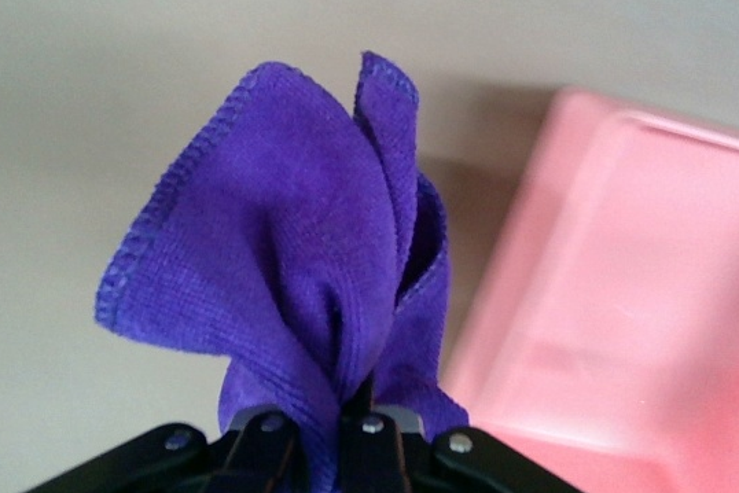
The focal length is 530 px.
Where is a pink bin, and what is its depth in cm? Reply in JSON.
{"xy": [633, 344], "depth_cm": 42.7}
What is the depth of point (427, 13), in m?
0.329
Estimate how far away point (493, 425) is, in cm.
46.5
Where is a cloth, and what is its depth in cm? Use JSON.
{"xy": [285, 251], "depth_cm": 12.8}
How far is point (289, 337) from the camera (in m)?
0.121
